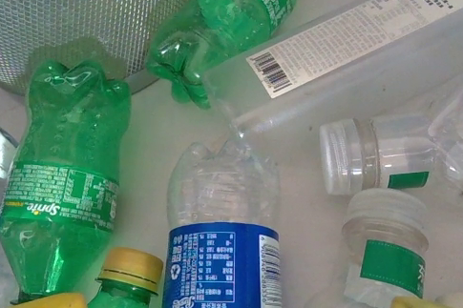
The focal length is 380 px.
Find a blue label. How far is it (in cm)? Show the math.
Pixel: (222, 265)
Endpoints: (165, 271), (279, 271)
Size in pixels = 279 − 165 = 114 px
True size ≈ 5.2 cm
Distance = focal length × true size ÷ size in pixels = 380 × 5.2 ÷ 114 = 17.3 cm
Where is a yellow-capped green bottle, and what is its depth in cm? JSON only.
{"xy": [57, 214], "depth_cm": 19.3}
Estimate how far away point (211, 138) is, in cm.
25.9
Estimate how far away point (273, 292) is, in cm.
16.6
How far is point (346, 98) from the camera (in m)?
0.207
